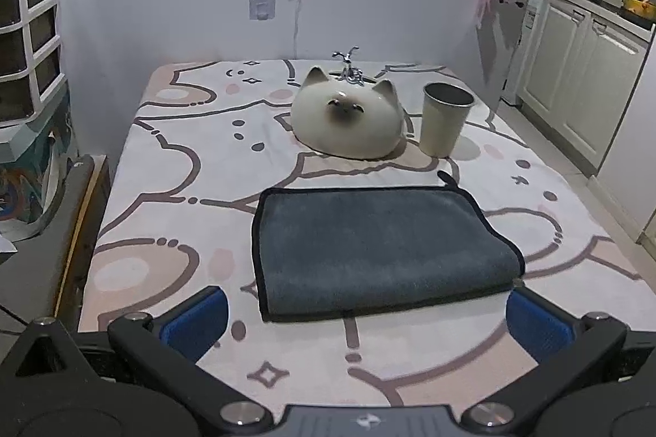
1. Is it true that the part of the cartoon-print cloth at x=209, y=140 is anywhere but the right half of the image?
A. yes
B. no
A
2. If this photo were mirrored left to right, would the beige cup end up on the left half?
A. yes
B. no
A
3. A guess about which side of the beige cup the white cat-shaped ceramic is on turned out incorrect. Which side was guessed, left or right?
A. left
B. right
B
4. Which one is the better candidate to be covered up by placing the other over it, the beige cup or the dark grey towel at x=332, y=252?
A. the dark grey towel
B. the beige cup
B
